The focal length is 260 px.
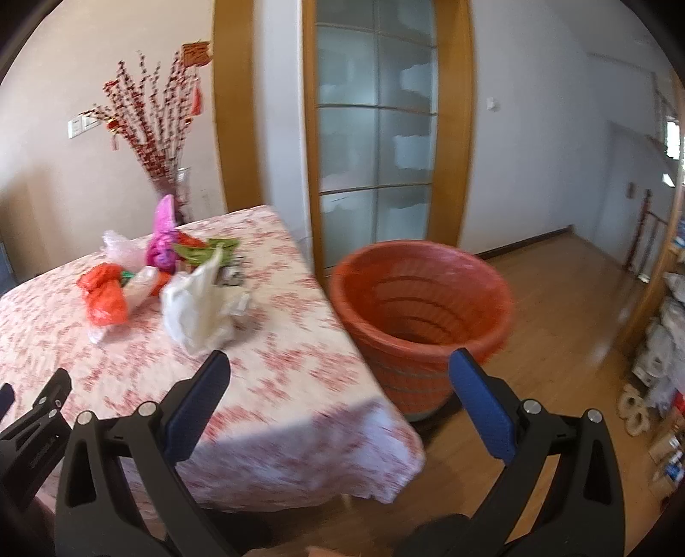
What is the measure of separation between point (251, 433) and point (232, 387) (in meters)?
0.055

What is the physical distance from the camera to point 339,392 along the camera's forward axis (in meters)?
0.227

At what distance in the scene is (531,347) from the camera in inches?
46.55

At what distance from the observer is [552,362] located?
42.14 inches

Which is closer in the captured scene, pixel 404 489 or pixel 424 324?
pixel 424 324

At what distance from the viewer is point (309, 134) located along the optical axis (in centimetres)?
98.3

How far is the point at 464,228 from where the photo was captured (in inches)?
66.59

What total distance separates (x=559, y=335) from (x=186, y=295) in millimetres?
1873

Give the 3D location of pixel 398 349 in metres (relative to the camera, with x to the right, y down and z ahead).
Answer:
(0.065, 0.078, 0.285)

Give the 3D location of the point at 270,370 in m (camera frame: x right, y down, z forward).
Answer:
(-0.070, 0.090, 0.246)

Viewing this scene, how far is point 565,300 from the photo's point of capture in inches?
59.42

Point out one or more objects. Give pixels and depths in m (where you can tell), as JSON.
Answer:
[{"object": "orange bag", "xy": [105, 296]}, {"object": "orange basket", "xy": [422, 308], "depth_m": 0.555}]

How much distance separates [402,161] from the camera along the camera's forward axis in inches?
61.58

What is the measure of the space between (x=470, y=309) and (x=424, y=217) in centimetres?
155.7

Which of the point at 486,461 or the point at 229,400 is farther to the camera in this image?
the point at 486,461

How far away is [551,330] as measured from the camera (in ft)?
4.155

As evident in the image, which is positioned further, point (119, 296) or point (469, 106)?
point (469, 106)

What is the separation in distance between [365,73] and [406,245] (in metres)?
1.295
